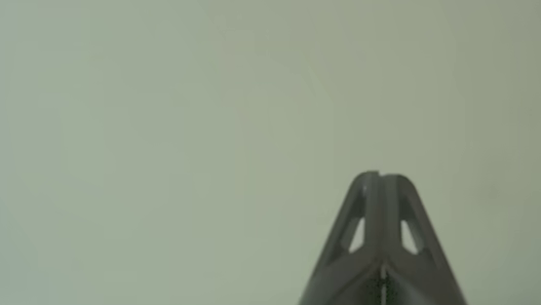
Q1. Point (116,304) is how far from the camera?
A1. Close to 110.6 centimeters.

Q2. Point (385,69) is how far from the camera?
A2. Close to 76.8 centimeters.

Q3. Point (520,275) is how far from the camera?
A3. Close to 98.0 centimeters.

